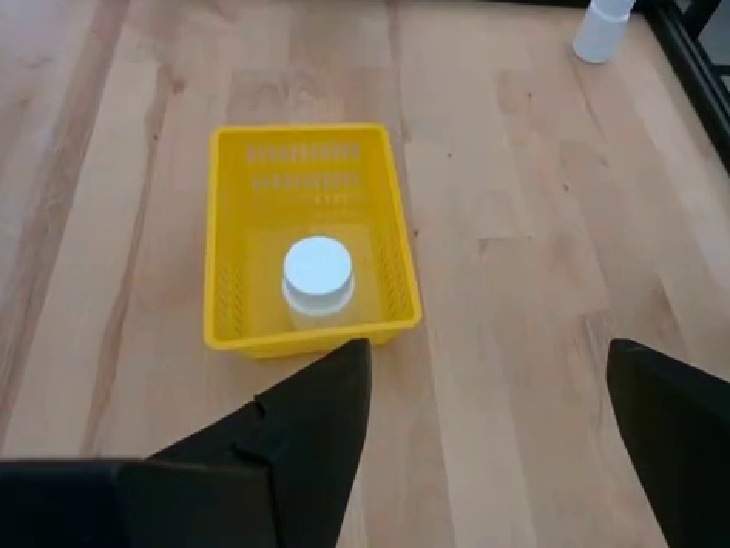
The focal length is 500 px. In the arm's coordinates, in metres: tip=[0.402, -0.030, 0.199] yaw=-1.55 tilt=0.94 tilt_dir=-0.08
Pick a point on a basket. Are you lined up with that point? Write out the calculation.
Basket: pixel (304, 182)
Spot straight below the gripper: (406, 502)
Offset right in the image ≈ -0.082 m
Offset up in the image ≈ 0.202 m
Image right, in the arm's axes = (cos(yaw), sin(yaw)) = (cos(-1.55), sin(-1.55)) = (0.021, -1.000)
Image up, in the arm's axes = (-sin(yaw), cos(yaw)) = (1.000, 0.021)
Move = offset right × image right + offset up × image up = -0.082 × (0.021, -1.000) + 0.202 × (1.000, 0.021) = (0.200, 0.086) m
Goal = tip + move = (0.402, -0.030) + (0.200, 0.086) = (0.602, 0.056) m
Length of the move = √(0.200² + 0.086²) = 0.218 m
Lined up (within 0.02 m)? 0.218 ≥ 0.02, so no
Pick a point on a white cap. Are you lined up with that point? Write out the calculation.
White cap: pixel (318, 277)
Spot straight below the gripper: (406, 502)
Offset right in the image ≈ -0.055 m
Offset up in the image ≈ 0.094 m
Image right, in the arm's axes = (cos(yaw), sin(yaw)) = (cos(-1.55), sin(-1.55)) = (0.021, -1.000)
Image up, in the arm's axes = (-sin(yaw), cos(yaw)) = (1.000, 0.021)
Move = offset right × image right + offset up × image up = -0.055 × (0.021, -1.000) + 0.094 × (1.000, 0.021) = (0.093, 0.057) m
Goal = tip + move = (0.402, -0.030) + (0.093, 0.057) = (0.495, 0.027) m
Length of the move = √(0.093² + 0.057²) = 0.109 m
Lined up (within 0.02 m)? 0.109 ≥ 0.02, so no
